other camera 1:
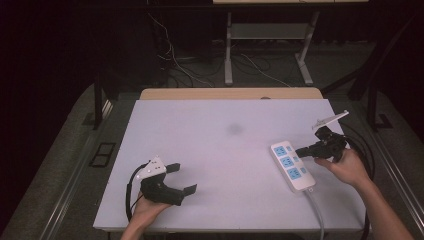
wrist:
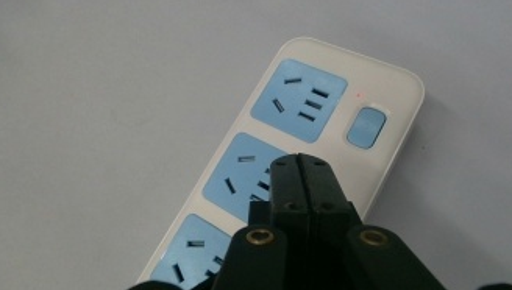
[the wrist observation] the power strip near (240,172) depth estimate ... 147 millimetres
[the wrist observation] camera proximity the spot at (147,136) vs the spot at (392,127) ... the spot at (392,127)
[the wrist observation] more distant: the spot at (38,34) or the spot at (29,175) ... the spot at (38,34)
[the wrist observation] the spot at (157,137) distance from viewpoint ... 201 millimetres
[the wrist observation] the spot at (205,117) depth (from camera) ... 197 millimetres
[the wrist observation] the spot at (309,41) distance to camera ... 162 millimetres
